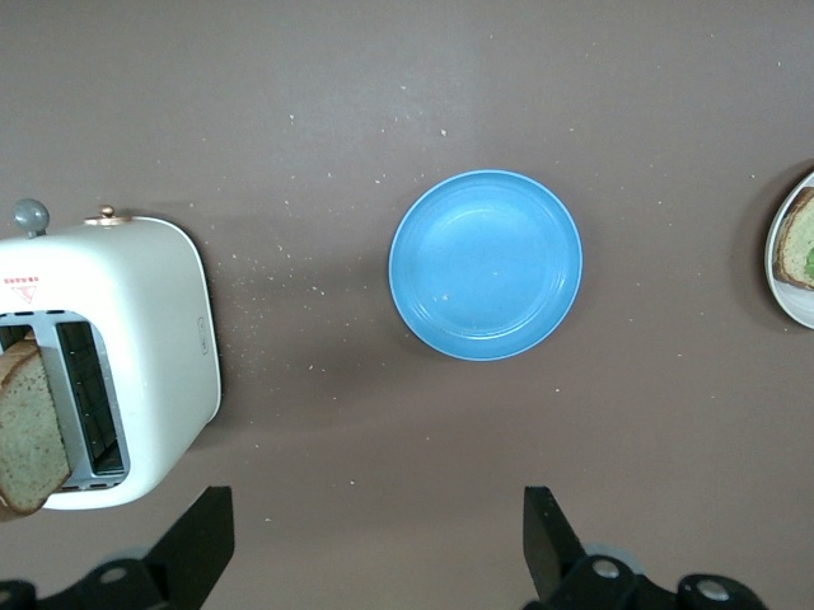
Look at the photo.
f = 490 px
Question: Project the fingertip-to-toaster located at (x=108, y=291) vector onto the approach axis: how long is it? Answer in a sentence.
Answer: Projected onto the approach axis, the distance from the fingertips to the toaster located at (x=108, y=291) comes to 196 millimeters.

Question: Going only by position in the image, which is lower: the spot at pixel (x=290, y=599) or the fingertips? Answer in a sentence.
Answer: In the image, the spot at pixel (x=290, y=599) appears lower than the fingertips.

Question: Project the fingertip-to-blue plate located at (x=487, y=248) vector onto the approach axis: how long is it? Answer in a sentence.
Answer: Projected onto the approach axis, the distance from the fingertips to the blue plate located at (x=487, y=248) comes to 361 millimeters.

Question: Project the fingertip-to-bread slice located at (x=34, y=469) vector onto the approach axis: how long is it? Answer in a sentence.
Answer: Projected onto the approach axis, the distance from the fingertips to the bread slice located at (x=34, y=469) comes to 180 millimeters.

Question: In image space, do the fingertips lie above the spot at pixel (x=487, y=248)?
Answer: No.

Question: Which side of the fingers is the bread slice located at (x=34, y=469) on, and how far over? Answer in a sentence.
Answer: With respect to the gripper tips, the lateral displacement of the bread slice located at (x=34, y=469) is 259 millimeters to the left.

